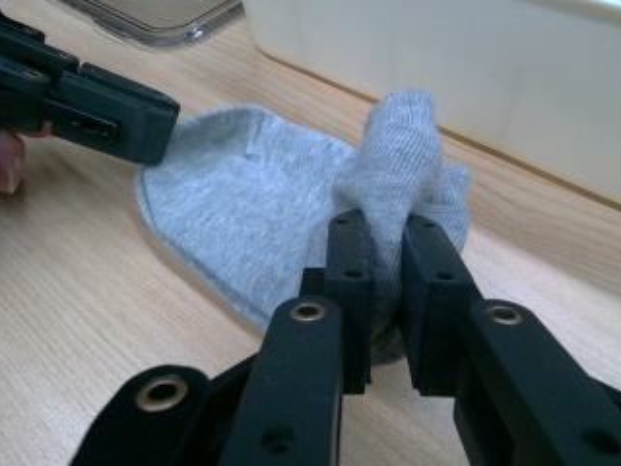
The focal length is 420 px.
For this image, determine the depth of the spot at (x=594, y=404). Tell me briefly.

I'd estimate 4.7 cm.

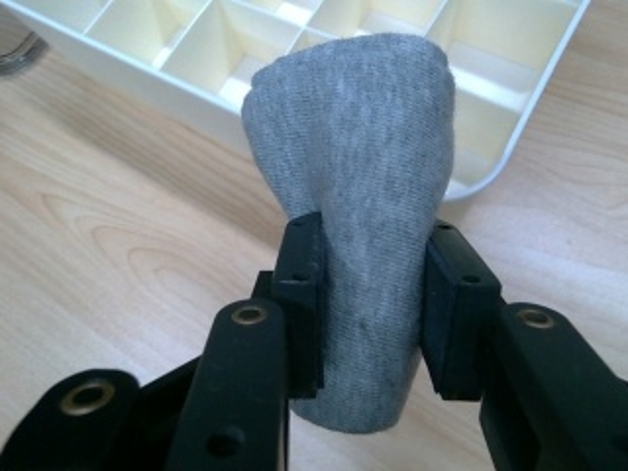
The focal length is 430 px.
For this image, determine the depth of the spot at (x=209, y=236). Tell me briefly.

I'd estimate 24.7 cm.

